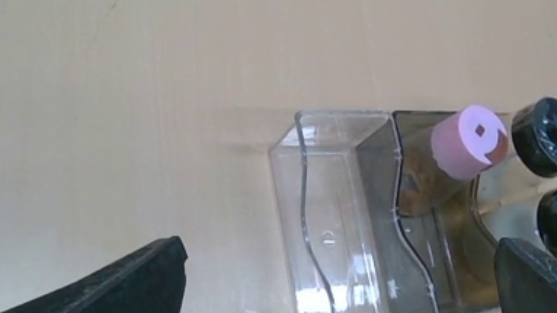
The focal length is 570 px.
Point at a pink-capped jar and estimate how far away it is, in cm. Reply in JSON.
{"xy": [447, 155], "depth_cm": 41.1}
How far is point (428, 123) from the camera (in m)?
0.449
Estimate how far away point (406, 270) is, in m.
0.474
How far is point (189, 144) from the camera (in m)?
0.412
